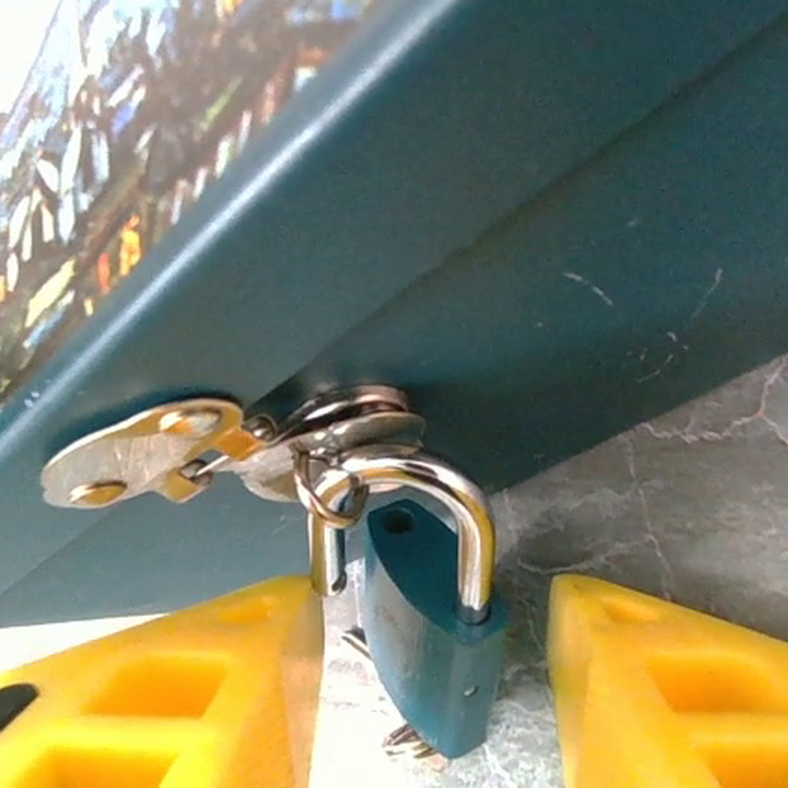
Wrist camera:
* **Euclidean distance to the seemingly padlock at (434, 612) from fingertips:** 0.5 centimetres
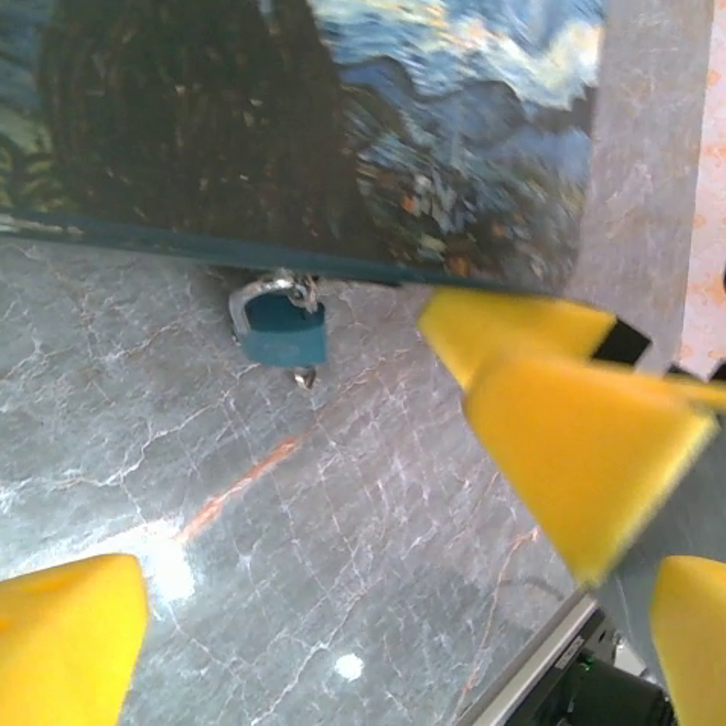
* **Euclidean distance to the little blue padlock from fingertips:** 9.0 centimetres
